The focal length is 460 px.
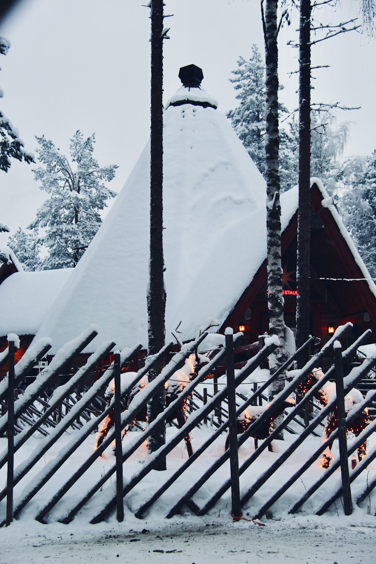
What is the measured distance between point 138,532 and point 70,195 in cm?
2765

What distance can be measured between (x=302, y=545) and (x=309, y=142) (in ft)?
26.8

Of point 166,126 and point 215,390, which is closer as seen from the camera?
point 215,390

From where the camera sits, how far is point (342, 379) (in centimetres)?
455

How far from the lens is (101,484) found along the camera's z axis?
4.32 meters

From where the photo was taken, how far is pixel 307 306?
9.78m

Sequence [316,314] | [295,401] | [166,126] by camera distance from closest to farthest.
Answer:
1. [295,401]
2. [316,314]
3. [166,126]

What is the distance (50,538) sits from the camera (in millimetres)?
3936

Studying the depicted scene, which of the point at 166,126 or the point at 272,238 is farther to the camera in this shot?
the point at 166,126

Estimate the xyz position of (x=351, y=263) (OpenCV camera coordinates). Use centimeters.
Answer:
(481, -54, 1346)

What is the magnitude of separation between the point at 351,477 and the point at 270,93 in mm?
6655

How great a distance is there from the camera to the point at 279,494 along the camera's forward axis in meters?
4.35

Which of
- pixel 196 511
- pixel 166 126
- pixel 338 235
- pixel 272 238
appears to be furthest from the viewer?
pixel 166 126

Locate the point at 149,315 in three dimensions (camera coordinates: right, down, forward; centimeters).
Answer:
(-56, 49, 678)

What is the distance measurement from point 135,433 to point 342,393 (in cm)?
573

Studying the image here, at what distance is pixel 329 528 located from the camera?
4.11 meters

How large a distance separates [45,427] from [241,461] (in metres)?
6.88

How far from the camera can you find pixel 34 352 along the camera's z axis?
171 inches

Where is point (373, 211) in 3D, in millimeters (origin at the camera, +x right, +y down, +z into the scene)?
(13145, -5021, 32469)

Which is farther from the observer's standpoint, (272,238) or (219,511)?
(272,238)

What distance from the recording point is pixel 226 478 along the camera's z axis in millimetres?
4820

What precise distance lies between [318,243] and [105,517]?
38.2ft

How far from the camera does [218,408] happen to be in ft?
30.8
